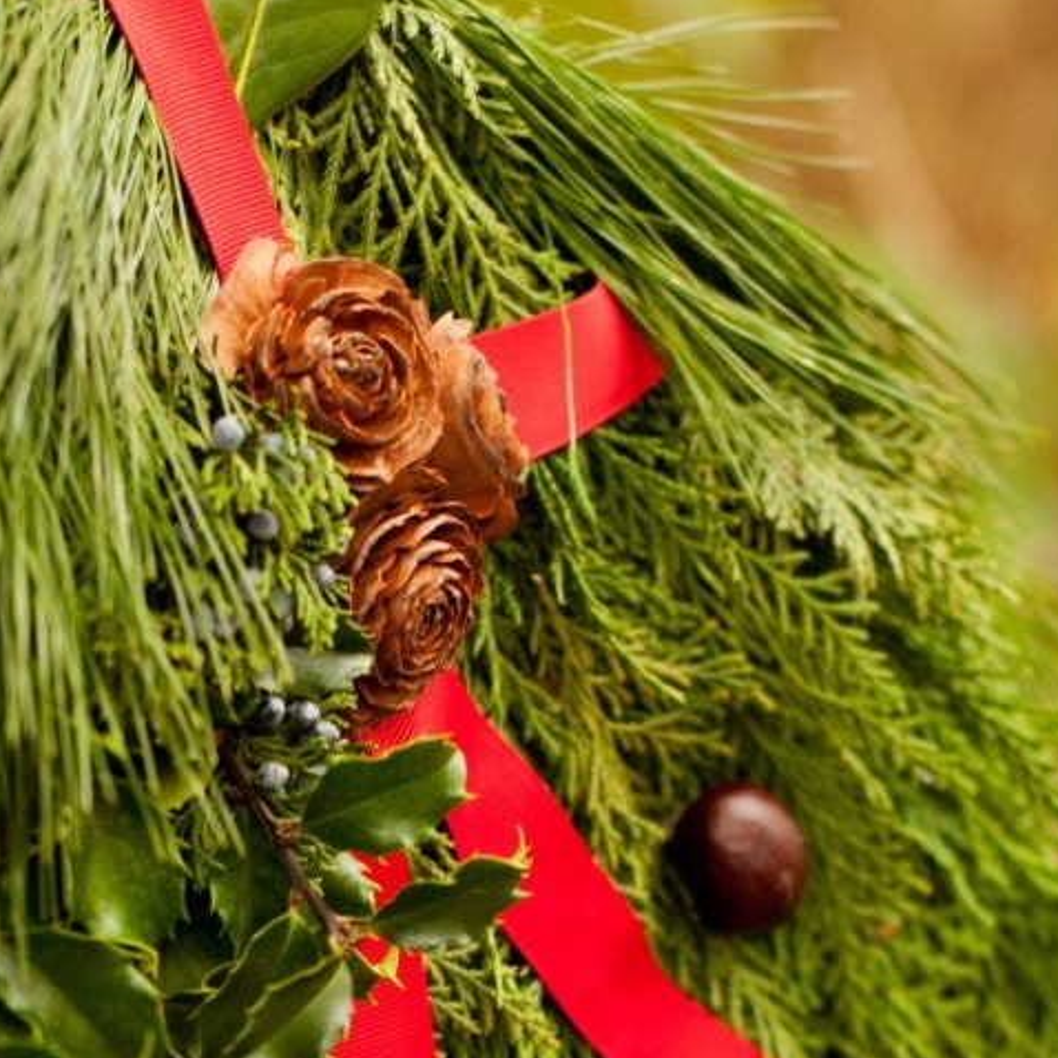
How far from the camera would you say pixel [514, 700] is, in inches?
The camera is 31.0 in from pixel [514, 700].
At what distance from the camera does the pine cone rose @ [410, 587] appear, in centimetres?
Approximately 72.0 cm.
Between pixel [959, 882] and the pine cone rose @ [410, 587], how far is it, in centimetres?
Just about 18.2 cm.
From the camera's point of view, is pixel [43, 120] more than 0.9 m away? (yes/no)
no
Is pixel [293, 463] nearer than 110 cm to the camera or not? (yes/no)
yes
